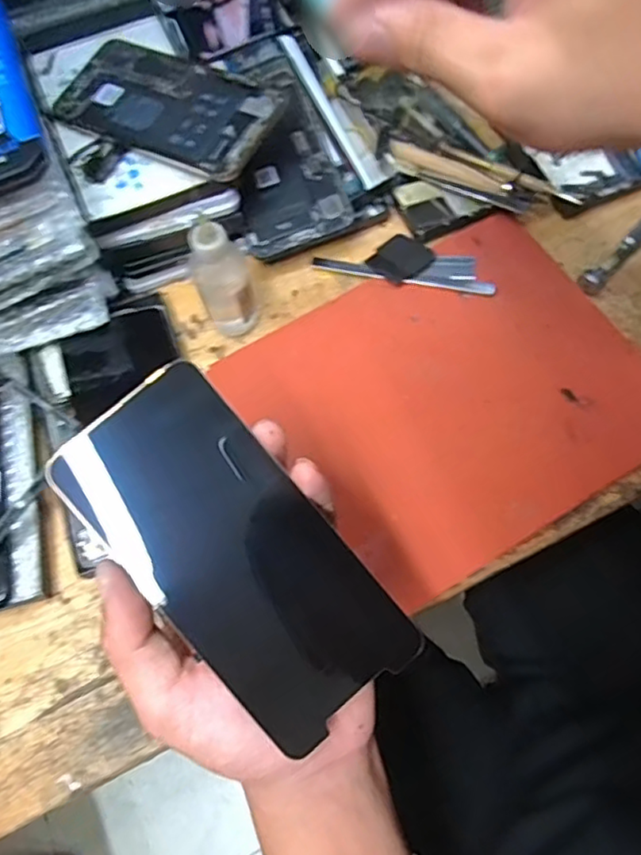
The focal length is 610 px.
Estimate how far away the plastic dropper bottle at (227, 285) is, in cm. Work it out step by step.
Edge pixels: (198, 222), (248, 332)
Physical size across the view ~ 7.5 cm
Apparent size = sqrt((248 - 198)**2 + (332 - 222)**2) = 121 px
Distance from the camera = focal length * physical size / apparent size = 610 * 7.5 / 121 = 37.8 cm
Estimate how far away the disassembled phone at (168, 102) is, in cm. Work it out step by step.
Edge pixels: (75, 77), (262, 140)
Physical size across the view ~ 13.2 cm
Apparent size = sqrt((262 - 75)**2 + (140 - 77)**2) = 197 px
Distance from the camera = focal length * physical size / apparent size = 610 * 13.2 / 197 = 40.9 cm
